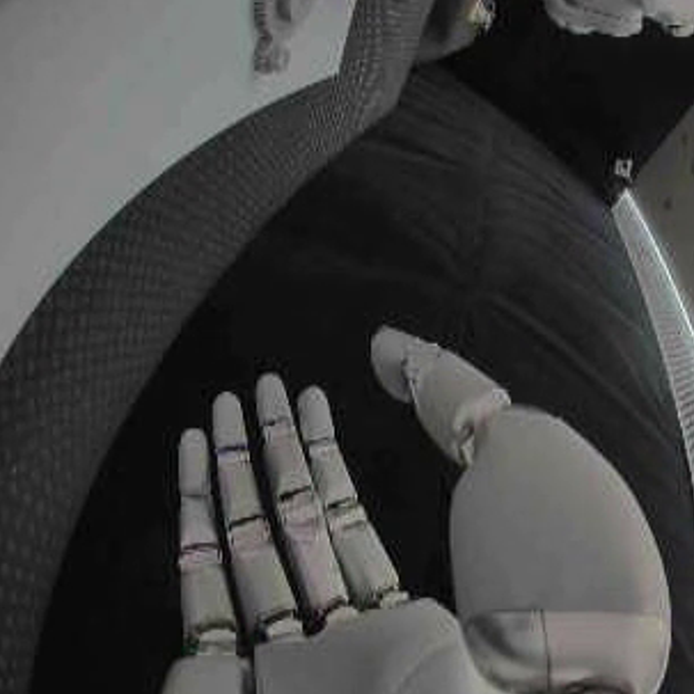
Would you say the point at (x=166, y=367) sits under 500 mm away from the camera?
Yep.
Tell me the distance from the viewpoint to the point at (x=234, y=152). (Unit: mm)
234 mm.
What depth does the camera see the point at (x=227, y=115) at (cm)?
20.4 cm.
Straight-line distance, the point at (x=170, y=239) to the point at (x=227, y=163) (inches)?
2.6 in.
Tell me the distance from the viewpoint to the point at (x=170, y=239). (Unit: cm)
20.7 cm.
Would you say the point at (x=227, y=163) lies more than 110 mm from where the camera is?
Yep.
